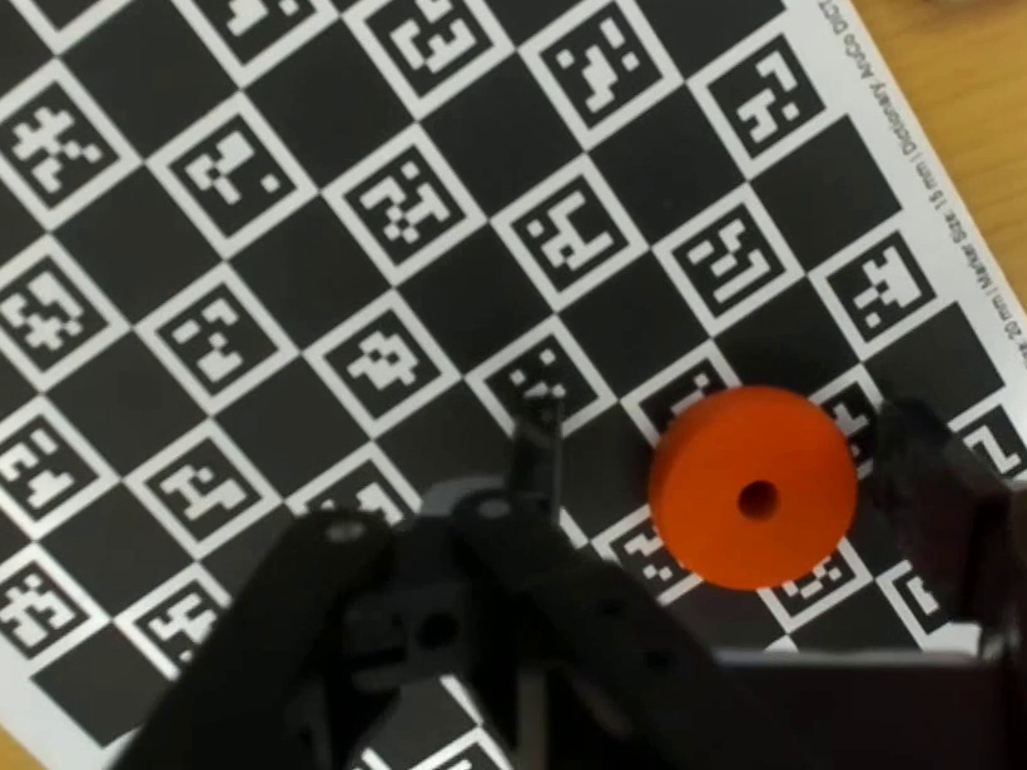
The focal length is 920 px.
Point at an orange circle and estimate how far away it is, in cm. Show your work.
Location: (753, 488)
Endpoints: (650, 488), (857, 488)
Size in pixels = 857 − 650 = 207 px
Actual size ≈ 3.6 cm
Depth = focal length × actual size / size in pixels = 920 × 3.6 / 207 = 16.0 cm
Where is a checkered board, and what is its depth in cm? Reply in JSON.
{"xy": [234, 338], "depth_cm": 15.7}
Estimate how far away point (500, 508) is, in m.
0.121
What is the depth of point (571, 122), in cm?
15.2
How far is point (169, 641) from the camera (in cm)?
17.1
